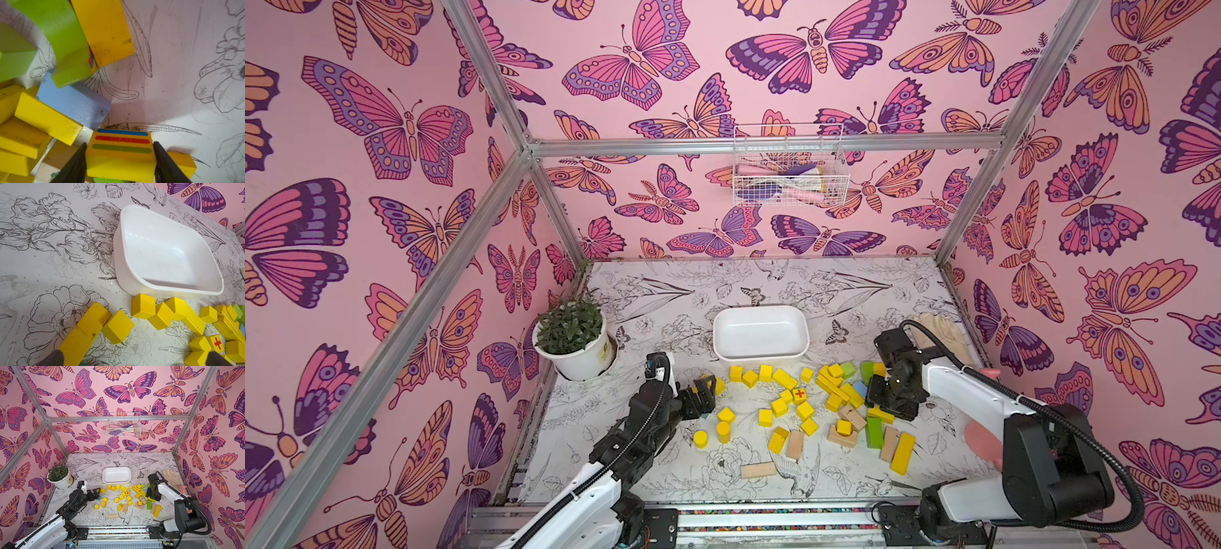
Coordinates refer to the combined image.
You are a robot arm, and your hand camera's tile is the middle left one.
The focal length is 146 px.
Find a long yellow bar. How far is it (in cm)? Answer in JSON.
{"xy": [83, 336], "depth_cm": 18.2}
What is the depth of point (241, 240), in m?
0.77
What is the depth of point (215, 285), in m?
0.32
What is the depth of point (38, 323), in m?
0.18
